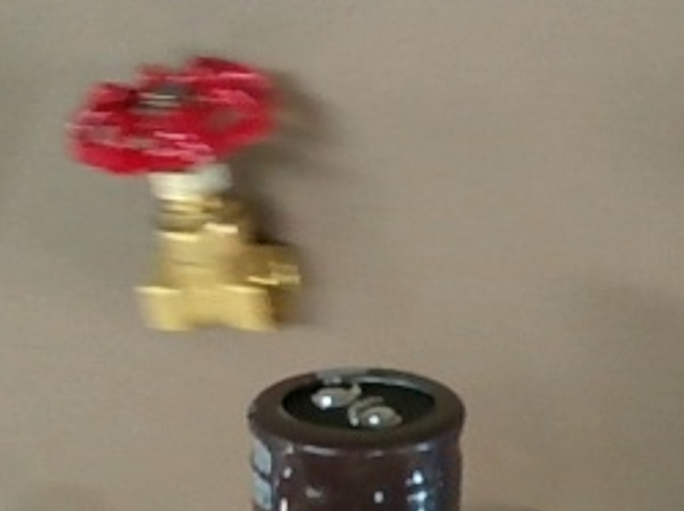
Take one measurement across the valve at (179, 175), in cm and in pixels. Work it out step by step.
Physical size ≈ 7.0 cm
Opposite edges: (165, 68), (200, 325)
Size in the image = √((200 - 165)² + (325 - 68)²) = 259 px
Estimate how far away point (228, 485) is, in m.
0.328
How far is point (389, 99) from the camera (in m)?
0.286
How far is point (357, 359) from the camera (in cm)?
30.7
